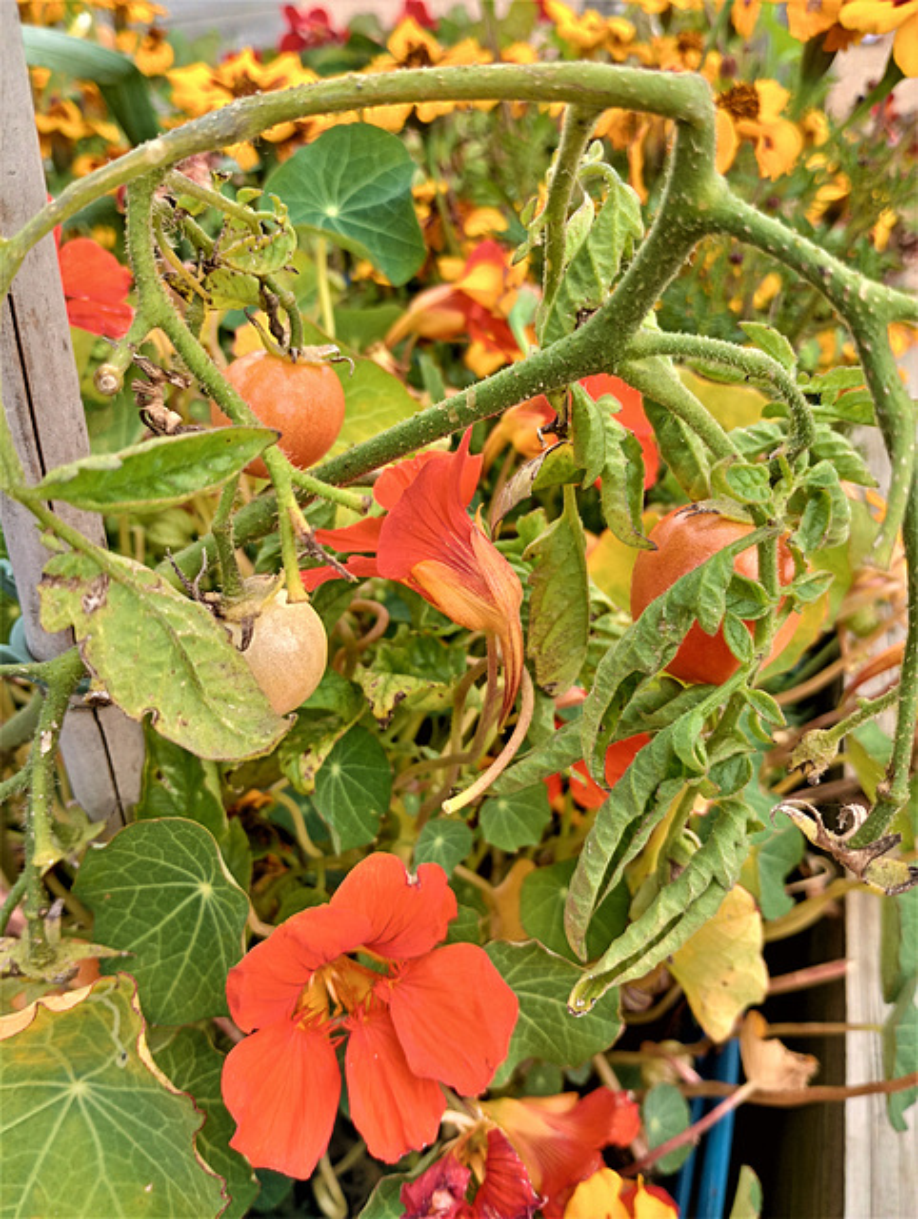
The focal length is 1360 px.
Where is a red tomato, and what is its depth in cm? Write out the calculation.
Position in the image: (686, 557)
Endpoints: (682, 507), (726, 679)
Apparent span = √((726 - 682)² + (679 - 507)²) = 178 px
Actual span ≈ 3.2 cm
Depth = focal length × actual span / apparent span = 1360 × 3.2 / 178 = 24.4 cm
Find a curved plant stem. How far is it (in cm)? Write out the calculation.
Position in the image: (743, 364)
Endpoints: (646, 330), (812, 416)
Apparent span = √((812 - 646)² + (416 - 330)²) = 187 px
Actual span ≈ 3.1 cm
Depth = focal length × actual span / apparent span = 1360 × 3.1 / 187 = 22.5 cm
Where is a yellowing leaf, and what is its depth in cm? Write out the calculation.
Position in the image: (724, 964)
Endpoints: (709, 1035), (739, 886)
Apparent span = √((739 - 709)² + (1035 - 886)²) = 152 px
Actual span ≈ 4.1 cm
Depth = focal length × actual span / apparent span = 1360 × 4.1 / 152 = 36.7 cm
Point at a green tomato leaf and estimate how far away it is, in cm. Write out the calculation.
Position in the image: (160, 656)
Endpoints: (52, 560), (269, 749)
Apparent span = √((269 - 52)² + (749 - 560)²) = 288 px
Actual span ≈ 4.5 cm
Depth = focal length × actual span / apparent span = 1360 × 4.5 / 288 = 21.2 cm
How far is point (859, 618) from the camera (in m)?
0.45
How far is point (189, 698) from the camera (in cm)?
21.3
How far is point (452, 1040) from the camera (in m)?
0.29
